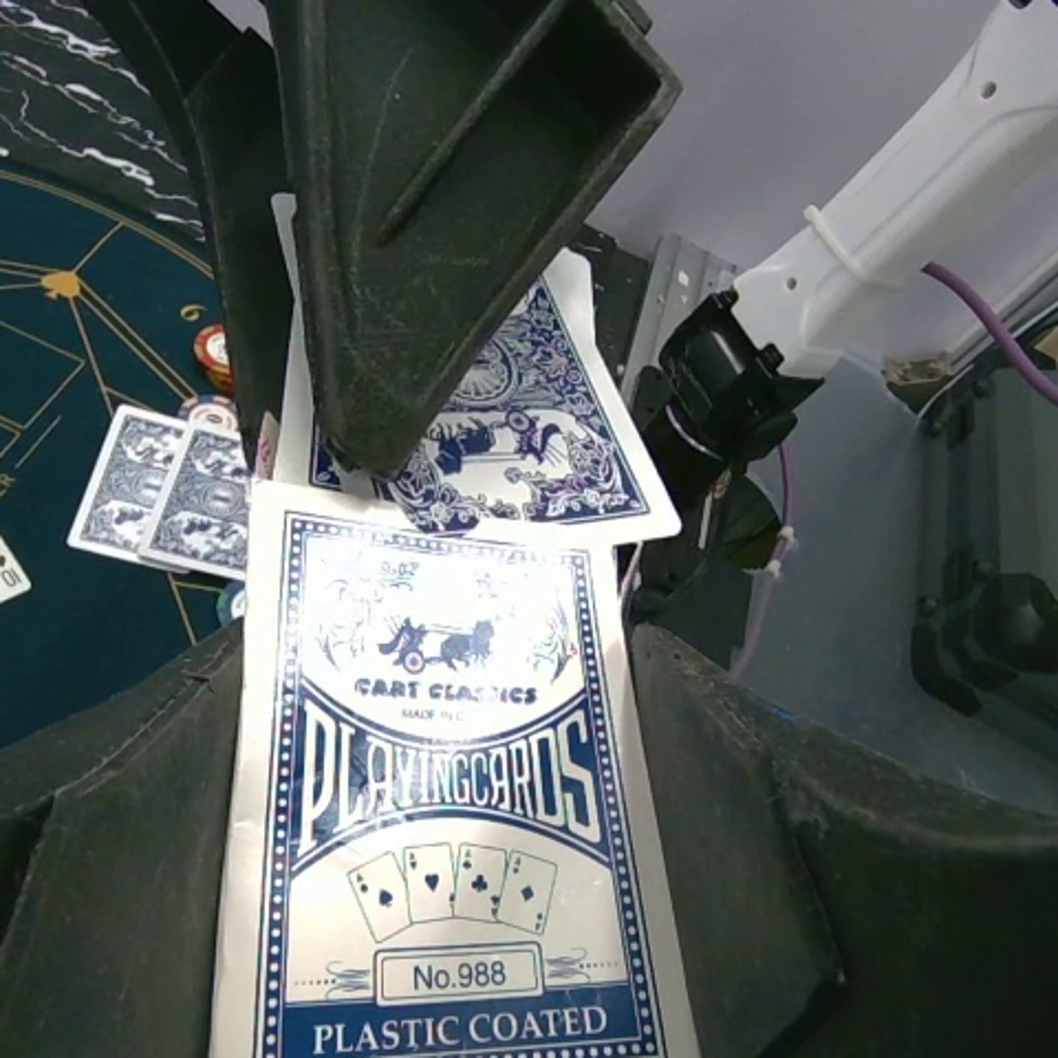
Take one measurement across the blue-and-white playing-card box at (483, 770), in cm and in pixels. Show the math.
Physical size ≈ 6.1 cm
Edge pixels: (239, 770), (644, 770)
Apparent size = 644 − 239 = 405 px
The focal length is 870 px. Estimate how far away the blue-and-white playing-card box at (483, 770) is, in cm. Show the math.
Distance = focal length × physical size / apparent size = 870 × 6.1 / 405 = 13.1 cm
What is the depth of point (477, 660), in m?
0.136
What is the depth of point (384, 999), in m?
0.110
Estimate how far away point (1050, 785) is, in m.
0.604
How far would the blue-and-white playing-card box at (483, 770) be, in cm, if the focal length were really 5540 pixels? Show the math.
Distance = focal length × physical size / apparent size = 5540 × 6.1 / 405 = 83.4 cm
